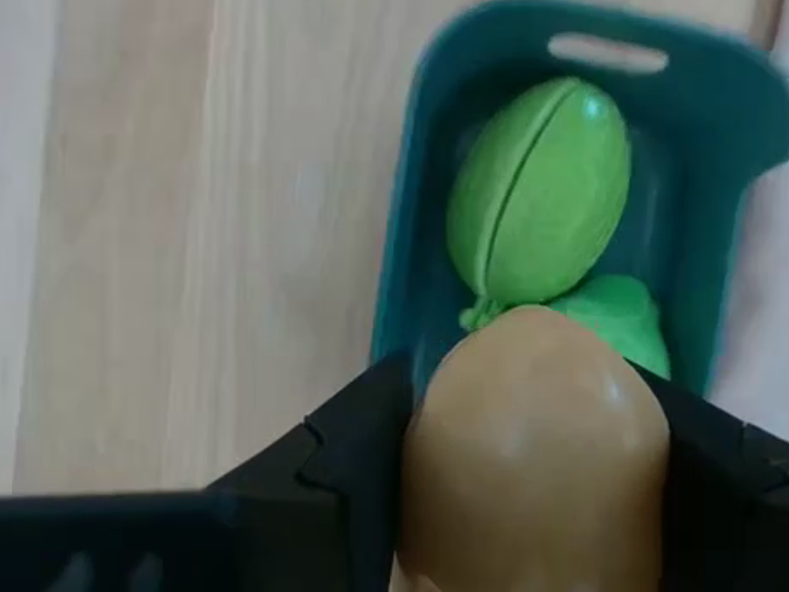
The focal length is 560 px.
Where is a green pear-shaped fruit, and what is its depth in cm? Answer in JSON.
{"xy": [543, 181], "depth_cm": 16.0}
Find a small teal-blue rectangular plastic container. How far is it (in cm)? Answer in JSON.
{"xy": [708, 108], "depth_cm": 16.3}
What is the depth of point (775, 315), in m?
0.20
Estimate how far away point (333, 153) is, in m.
0.19
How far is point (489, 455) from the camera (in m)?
0.08
